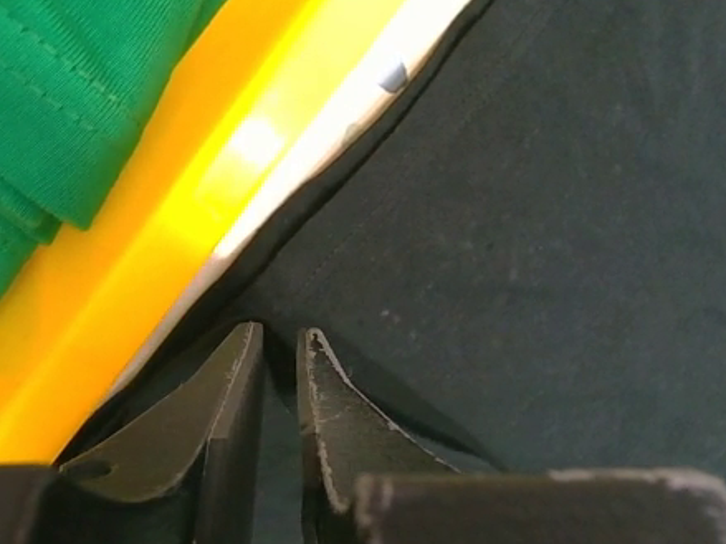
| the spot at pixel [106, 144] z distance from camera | 3.9 inches |
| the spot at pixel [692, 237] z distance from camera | 9.9 inches |
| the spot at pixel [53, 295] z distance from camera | 4.0 inches |
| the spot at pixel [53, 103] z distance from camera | 3.7 inches |
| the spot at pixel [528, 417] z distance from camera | 9.6 inches |
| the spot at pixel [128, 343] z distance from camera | 3.8 inches |
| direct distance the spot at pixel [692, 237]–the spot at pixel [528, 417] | 3.6 inches |
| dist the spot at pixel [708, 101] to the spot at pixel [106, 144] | 8.3 inches |
